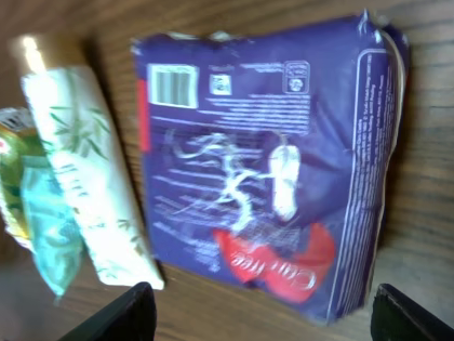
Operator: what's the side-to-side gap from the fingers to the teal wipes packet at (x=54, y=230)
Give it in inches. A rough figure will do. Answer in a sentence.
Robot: I need to move sideways to line up with the teal wipes packet at (x=54, y=230), and the move is 7 inches left.
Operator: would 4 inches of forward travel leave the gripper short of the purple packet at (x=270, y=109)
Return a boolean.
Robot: False
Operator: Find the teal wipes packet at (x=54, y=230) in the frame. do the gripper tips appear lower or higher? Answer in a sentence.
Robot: In the frame, the gripper tips appear lower than the teal wipes packet at (x=54, y=230).
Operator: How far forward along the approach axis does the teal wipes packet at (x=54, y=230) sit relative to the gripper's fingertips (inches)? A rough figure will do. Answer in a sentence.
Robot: The forward offset of the teal wipes packet at (x=54, y=230) from the gripper's fingertips along the gripper's axis is 7 inches.
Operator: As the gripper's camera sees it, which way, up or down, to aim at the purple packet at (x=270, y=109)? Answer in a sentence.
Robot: Pointing the TCP at the purple packet at (x=270, y=109) means moving it in the image up.
